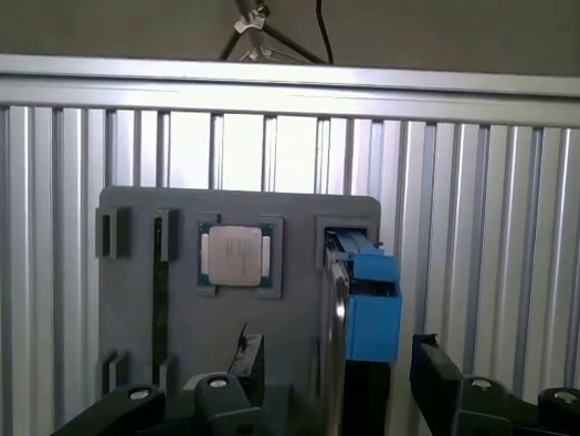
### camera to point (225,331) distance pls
13in

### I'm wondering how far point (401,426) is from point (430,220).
6in

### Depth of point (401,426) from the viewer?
13in

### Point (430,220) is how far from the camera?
13in

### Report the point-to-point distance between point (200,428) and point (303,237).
9in

